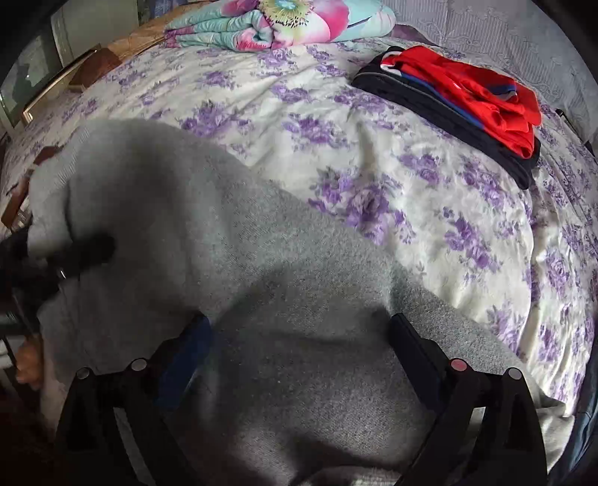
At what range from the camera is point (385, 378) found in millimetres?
96

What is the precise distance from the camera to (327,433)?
0.084 meters

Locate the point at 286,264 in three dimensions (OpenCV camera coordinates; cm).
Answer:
(-0.7, 0.4, 11.3)

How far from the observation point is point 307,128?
7.13 inches

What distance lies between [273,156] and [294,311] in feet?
0.391

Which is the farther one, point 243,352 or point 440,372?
point 243,352

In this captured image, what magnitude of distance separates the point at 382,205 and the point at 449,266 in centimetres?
6.2

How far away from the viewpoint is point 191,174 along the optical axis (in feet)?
0.383

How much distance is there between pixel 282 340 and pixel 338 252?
0.051m

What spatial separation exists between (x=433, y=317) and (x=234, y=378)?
0.345ft

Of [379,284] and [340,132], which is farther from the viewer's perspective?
[340,132]

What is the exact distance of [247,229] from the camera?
0.116 meters

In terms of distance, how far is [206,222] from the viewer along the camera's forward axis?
0.114 metres

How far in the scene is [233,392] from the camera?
0.090m

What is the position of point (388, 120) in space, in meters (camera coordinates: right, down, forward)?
(0.090, -0.139, 0.196)

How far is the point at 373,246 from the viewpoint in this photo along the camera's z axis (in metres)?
0.120

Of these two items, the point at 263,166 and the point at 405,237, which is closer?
the point at 405,237

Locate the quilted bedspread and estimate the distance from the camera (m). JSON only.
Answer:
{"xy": [373, 157], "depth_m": 0.168}
